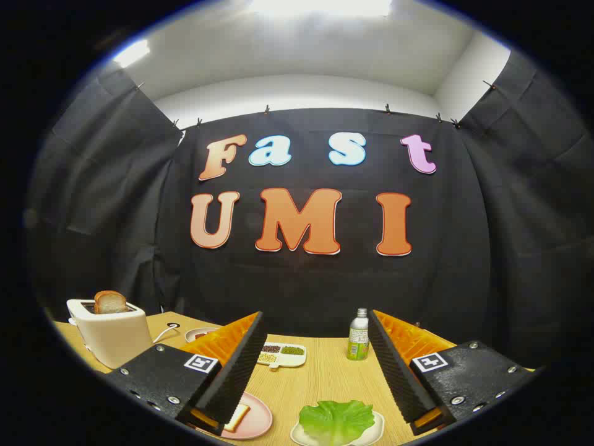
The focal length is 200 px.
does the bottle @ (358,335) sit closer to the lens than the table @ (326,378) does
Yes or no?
No
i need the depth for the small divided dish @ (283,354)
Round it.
Approximately 18 inches
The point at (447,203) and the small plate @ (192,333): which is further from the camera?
The point at (447,203)
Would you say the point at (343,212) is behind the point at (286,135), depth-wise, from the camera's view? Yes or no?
No
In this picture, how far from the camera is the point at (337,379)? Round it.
Approximately 13 inches
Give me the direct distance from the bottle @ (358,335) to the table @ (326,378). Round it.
Approximately 6 inches
